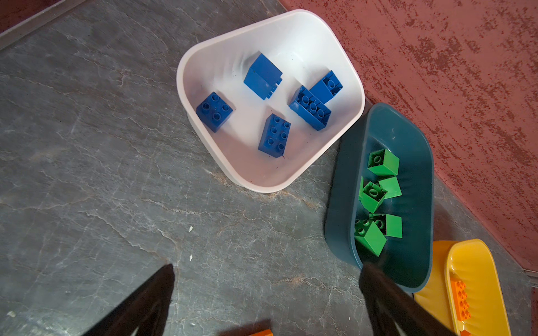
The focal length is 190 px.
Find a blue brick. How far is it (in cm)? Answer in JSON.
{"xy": [305, 104], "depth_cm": 28.7}
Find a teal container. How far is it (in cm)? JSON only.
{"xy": [384, 130], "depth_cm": 34.5}
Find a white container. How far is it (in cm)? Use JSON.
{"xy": [294, 37], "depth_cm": 29.1}
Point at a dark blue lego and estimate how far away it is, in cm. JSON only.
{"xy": [213, 111], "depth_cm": 23.0}
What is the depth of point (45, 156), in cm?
17.9
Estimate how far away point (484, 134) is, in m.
0.355
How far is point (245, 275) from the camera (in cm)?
23.3
